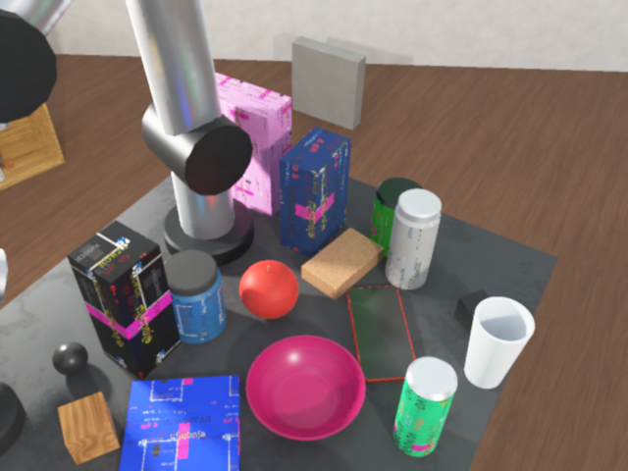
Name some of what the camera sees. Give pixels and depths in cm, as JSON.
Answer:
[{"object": "box", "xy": [127, 297], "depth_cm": 66.6}, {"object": "jar", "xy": [196, 295], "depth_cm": 74.1}, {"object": "cube", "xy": [87, 428], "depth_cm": 66.3}]

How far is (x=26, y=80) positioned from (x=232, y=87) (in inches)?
14.76

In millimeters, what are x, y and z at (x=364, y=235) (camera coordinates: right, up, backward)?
(79, -1, -929)

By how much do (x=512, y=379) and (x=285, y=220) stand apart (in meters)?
1.153

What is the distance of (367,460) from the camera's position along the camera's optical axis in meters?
0.695

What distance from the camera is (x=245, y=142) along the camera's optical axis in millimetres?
804

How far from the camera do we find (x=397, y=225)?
81.0 centimetres

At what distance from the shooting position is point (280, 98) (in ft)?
2.931

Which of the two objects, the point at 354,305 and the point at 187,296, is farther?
the point at 354,305

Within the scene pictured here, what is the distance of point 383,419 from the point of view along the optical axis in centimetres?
73.3

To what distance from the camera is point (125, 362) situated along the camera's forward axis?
0.762 meters

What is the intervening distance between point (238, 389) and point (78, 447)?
7.60 inches

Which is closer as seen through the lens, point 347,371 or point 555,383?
point 347,371

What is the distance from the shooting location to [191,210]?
2.829 feet

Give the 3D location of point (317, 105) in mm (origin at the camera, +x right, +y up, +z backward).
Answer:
(15, 585, -2676)

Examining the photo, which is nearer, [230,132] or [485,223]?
[230,132]

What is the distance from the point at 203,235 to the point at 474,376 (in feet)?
1.422

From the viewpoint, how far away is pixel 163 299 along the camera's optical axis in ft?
2.387
